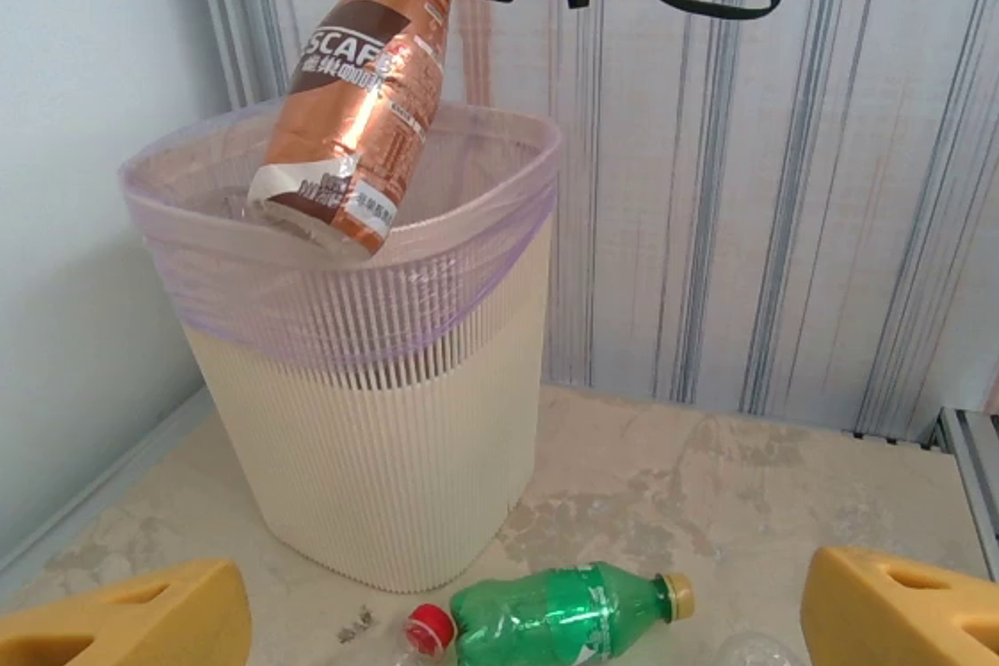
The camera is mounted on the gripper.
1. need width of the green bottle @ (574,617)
5.7 cm
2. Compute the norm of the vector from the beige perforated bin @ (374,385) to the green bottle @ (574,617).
19.3 cm
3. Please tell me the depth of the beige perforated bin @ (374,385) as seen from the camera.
39.5 cm
